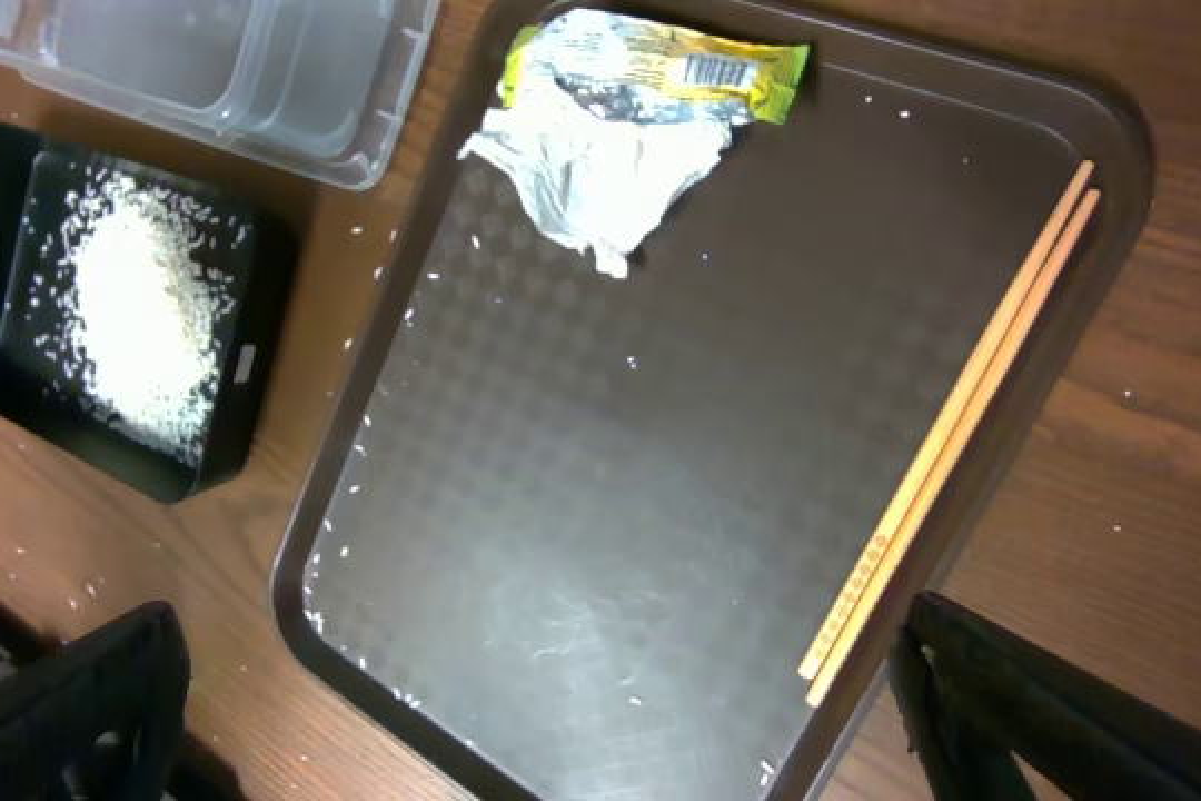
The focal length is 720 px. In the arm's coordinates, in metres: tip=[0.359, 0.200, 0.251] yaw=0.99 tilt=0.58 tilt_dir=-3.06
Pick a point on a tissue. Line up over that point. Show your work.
Tissue: pixel (601, 165)
Spot straight below the gripper: (740, 484)
Error right in the image ≈ -0.060 m
Error up in the image ≈ 0.147 m
Image right, in the arm's axes = (cos(yaw), sin(yaw)) = (cos(0.99), sin(0.99)) = (0.549, 0.836)
Image up, in the arm's axes = (-sin(yaw), cos(yaw)) = (-0.836, 0.549)
Move = error right × image right + error up × image up = -0.060 × (0.549, 0.836) + 0.147 × (-0.836, 0.549) = (-0.156, 0.031) m
Target = tip + move = (0.359, 0.200) + (-0.156, 0.031) = (0.203, 0.231) m
Distance to move = √((-0.156)² + 0.031²) = 0.159 m
Lined up before the move (within 0.02 m)? 0.159 ≥ 0.02, so no
